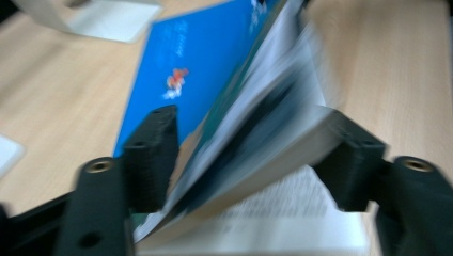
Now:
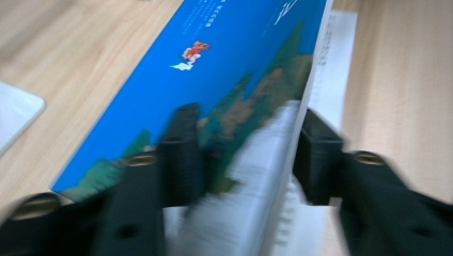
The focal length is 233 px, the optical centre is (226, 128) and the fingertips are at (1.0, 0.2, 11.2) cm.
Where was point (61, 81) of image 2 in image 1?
[40, 127]
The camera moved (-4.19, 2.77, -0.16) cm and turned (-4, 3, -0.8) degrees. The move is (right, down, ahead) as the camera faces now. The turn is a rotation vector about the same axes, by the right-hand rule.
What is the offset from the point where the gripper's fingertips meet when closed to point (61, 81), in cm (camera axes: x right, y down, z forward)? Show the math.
In image 1: (40, 127)
Lens distortion: small
With the camera's turn undone = (40, 127) rotated by (4, -3, 0.8) degrees = (19, 107)
Disparity in x = 19 - 61 = -42 px
Pixels from centre = 19 - 226 = -207 px
Depth = (focal length * move right - pixels from centre * move ahead) / disparity = (233 * (-4.19) - (-207) * (-0.16)) / (-42) = (-976.27 - 33.12) / (-42) = -1009.39 / (-42) = 24.0 cm
Right of the camera: about -17.2 cm
Down from the camera: about -4.9 cm
From the fingertips = (right, down, depth) - fingertips = (-17.2, -4.9, 24.0) - (1.0, 0.2, 11.2) = (-18.2, -5.1, 12.8) cm
Would the fingertips close on that exact spot? no
